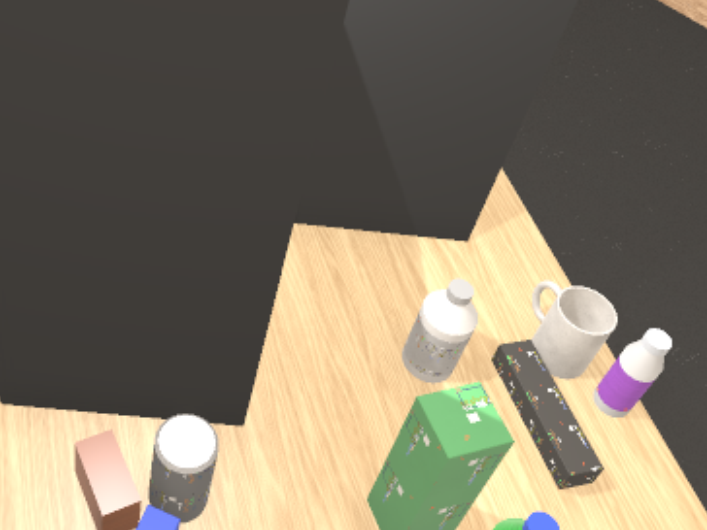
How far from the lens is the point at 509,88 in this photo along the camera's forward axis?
114.4 cm

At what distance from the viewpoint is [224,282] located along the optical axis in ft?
2.900

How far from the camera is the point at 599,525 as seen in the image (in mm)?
1127

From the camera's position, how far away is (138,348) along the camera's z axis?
0.963 m

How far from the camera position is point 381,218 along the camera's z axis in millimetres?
1317

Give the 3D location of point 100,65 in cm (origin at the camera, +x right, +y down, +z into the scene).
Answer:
(-19.4, -15.3, 66.8)

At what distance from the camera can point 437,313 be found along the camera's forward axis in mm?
1118

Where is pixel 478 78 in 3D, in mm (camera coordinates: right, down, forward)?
(154, -230, 1128)

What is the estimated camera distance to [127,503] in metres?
0.936

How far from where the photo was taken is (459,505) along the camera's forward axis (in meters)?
0.990

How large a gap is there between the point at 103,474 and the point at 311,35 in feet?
1.755

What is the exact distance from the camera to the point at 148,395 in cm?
103.4

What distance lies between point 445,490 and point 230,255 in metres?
0.314

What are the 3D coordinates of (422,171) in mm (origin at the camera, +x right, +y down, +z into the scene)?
(93, -127, 1248)
